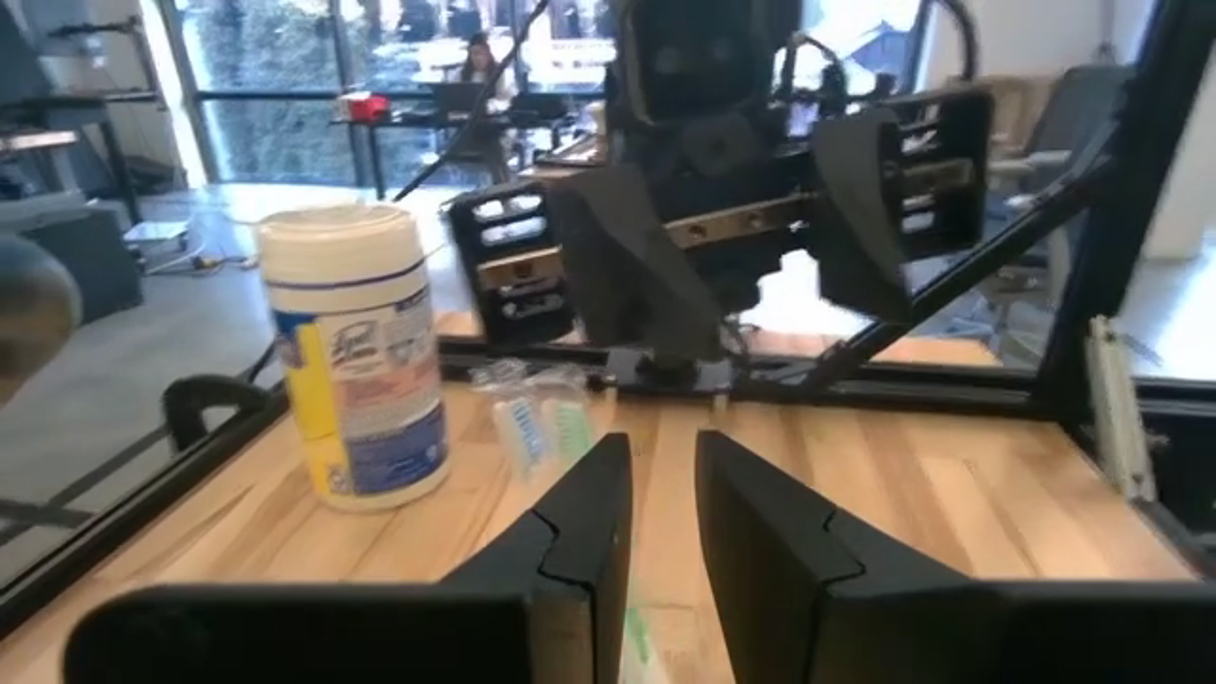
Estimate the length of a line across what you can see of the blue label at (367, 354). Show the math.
Actual size ≈ 10.0 cm
Opposite edges: (285, 368), (435, 343)
Size in the image = √((435 - 285)² + (368 - 343)²) = 152 px
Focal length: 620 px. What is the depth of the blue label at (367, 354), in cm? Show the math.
Distance from the camera = focal length · actual size / size in the image = 620 · 10.0 / 152 = 40.8 cm
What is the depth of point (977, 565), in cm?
41.4
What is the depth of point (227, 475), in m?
0.505
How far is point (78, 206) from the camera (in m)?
2.960
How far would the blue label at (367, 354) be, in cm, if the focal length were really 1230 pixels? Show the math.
Distance from the camera = focal length · actual size / size in the image = 1230 · 10.0 / 152 = 80.9 cm
